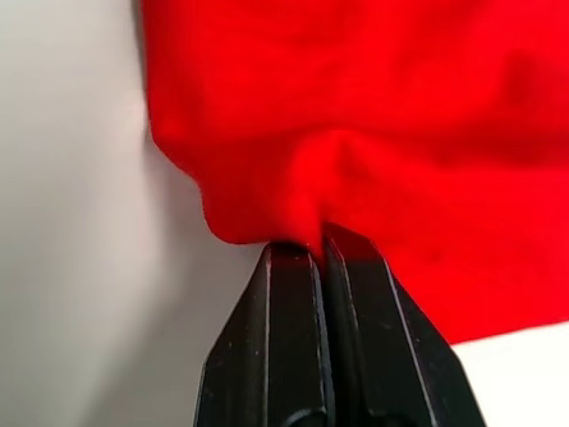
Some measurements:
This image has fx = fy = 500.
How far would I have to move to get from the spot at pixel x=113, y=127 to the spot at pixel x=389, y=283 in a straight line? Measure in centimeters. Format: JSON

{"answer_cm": 7.4}

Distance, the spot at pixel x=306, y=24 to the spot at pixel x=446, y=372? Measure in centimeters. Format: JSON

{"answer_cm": 9.5}

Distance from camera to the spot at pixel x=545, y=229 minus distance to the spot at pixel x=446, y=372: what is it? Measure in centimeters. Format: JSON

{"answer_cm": 5.2}

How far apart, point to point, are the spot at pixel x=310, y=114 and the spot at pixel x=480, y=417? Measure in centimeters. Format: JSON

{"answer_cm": 7.4}

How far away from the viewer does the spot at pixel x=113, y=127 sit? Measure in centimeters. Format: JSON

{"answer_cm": 11.3}

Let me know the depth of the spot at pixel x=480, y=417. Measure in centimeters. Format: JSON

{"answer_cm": 5.9}

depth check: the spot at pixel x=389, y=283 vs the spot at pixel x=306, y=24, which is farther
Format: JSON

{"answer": "spot at pixel x=306, y=24"}

